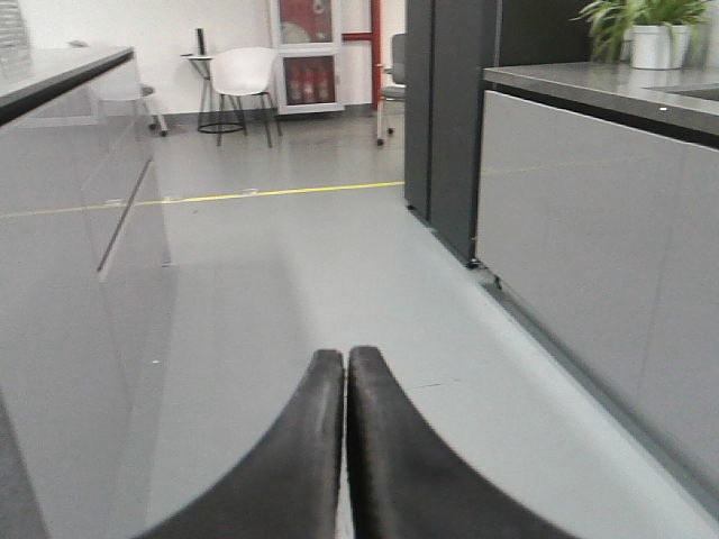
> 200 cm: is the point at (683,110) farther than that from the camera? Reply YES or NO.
NO.
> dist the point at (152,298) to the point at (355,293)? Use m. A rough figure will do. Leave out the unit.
0.76
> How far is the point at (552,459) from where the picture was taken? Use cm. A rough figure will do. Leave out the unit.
135
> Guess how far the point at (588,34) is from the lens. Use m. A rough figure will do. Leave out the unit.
2.09
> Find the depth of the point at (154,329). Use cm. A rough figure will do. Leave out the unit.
198
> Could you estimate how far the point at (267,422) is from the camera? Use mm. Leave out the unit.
1493
